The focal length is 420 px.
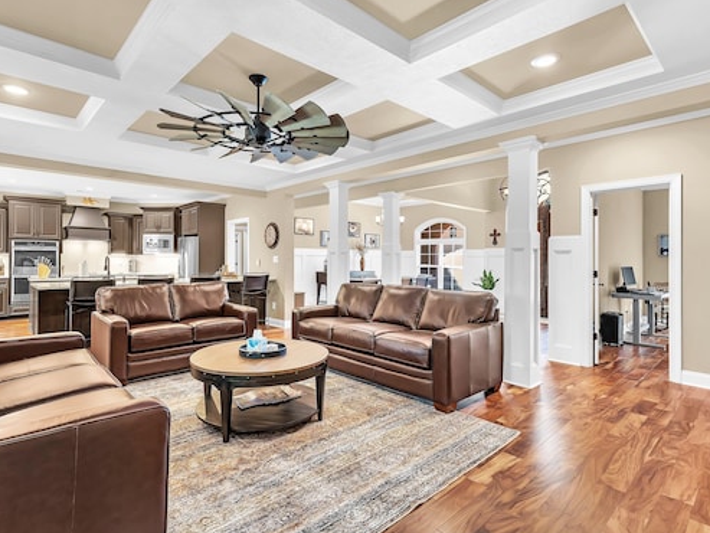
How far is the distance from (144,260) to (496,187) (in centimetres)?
812

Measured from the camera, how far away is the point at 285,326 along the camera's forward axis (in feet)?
23.6

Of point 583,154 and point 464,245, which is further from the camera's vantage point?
point 464,245

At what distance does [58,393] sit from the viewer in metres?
2.17

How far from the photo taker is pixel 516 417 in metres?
3.27

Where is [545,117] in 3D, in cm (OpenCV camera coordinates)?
(170, -134, 378)

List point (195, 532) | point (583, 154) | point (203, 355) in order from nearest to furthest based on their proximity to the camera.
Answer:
1. point (195, 532)
2. point (203, 355)
3. point (583, 154)

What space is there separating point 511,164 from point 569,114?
67 cm

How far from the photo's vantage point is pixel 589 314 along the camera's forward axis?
468 cm

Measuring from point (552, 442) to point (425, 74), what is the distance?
2.65 m

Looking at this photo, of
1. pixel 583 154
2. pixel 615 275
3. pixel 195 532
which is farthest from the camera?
pixel 615 275

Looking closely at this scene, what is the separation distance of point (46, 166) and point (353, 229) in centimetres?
712

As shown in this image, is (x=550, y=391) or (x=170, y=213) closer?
(x=550, y=391)

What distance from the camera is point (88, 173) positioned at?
5.43m

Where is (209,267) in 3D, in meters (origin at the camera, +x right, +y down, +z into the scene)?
(-3.11, 0.01, 8.80)

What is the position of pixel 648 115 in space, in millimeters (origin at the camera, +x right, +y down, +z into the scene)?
(2404, -1240, 3487)

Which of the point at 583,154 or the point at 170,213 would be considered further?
the point at 170,213

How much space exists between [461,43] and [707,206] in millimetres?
2972

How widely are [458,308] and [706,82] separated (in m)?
2.50

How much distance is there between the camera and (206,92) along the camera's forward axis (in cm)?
351

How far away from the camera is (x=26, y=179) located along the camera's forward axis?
7.15m

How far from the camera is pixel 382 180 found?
672 cm

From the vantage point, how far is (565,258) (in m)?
4.83
